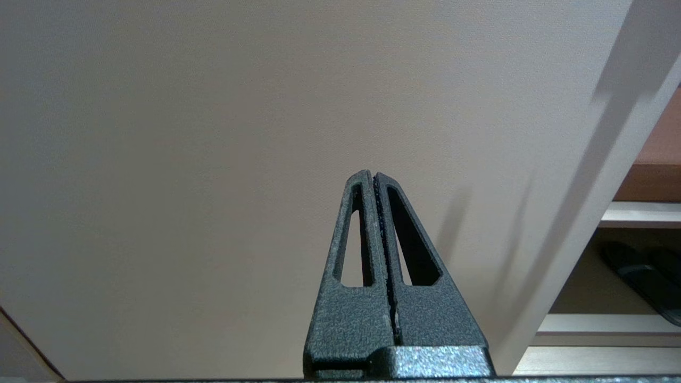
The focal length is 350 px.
Give me the range from the camera to pixel (318, 217). Tell me briefly.
That's 489 mm.

Give me the range from the camera to pixel (651, 338). Tell me briefly.
That's 863 mm.

Give me the range from the camera to the plain door at (213, 132). Tell me briefly.
That's 412 mm.

